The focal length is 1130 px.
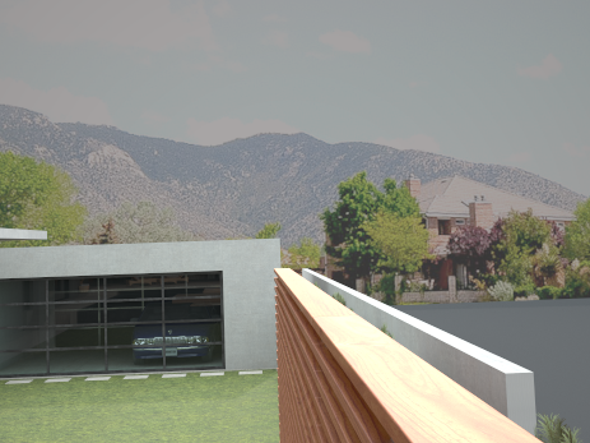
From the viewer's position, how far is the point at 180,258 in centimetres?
2464

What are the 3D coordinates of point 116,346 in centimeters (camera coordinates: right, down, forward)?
(-386, 268, 2467)

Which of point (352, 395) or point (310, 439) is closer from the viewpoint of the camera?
point (352, 395)

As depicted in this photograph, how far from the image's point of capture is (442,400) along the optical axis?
1.70 m

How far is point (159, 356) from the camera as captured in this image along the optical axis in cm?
2474

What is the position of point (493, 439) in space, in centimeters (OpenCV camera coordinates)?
(23, 26, 136)

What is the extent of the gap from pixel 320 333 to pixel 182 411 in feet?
51.2

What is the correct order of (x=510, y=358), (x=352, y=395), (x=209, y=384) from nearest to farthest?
(x=352, y=395) → (x=209, y=384) → (x=510, y=358)

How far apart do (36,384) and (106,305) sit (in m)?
2.38

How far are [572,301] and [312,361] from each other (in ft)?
165

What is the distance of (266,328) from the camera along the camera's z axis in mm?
24682

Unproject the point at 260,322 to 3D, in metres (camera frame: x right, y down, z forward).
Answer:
(-0.75, 2.16, 24.67)

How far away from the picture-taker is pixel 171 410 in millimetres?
18677

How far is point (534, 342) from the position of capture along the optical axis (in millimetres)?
33559

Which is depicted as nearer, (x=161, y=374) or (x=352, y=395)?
(x=352, y=395)

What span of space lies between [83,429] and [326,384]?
14.2 metres

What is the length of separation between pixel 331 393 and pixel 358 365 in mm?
931

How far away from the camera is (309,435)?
4517 mm

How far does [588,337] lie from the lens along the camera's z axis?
1362 inches

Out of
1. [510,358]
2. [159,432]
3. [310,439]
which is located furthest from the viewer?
[510,358]

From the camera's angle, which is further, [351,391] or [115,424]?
[115,424]

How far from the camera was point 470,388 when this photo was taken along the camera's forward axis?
28.1 feet

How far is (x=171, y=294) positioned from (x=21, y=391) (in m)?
4.05
